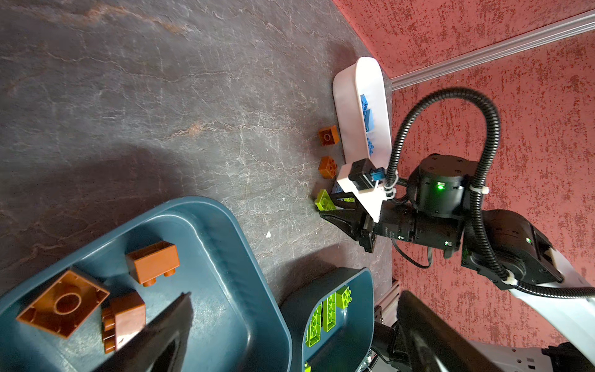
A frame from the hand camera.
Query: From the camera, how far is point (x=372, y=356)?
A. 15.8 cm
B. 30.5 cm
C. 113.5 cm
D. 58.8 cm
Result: D
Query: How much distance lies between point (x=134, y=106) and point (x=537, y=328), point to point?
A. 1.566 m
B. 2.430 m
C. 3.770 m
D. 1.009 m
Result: D
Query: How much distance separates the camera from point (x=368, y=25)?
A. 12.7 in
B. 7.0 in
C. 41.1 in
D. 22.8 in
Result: D
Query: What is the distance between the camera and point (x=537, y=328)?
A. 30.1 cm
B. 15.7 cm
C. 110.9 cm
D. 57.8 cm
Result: D
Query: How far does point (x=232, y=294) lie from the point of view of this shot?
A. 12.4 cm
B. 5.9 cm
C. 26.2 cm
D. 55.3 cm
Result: C
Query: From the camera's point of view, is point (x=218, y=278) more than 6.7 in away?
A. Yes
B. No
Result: A
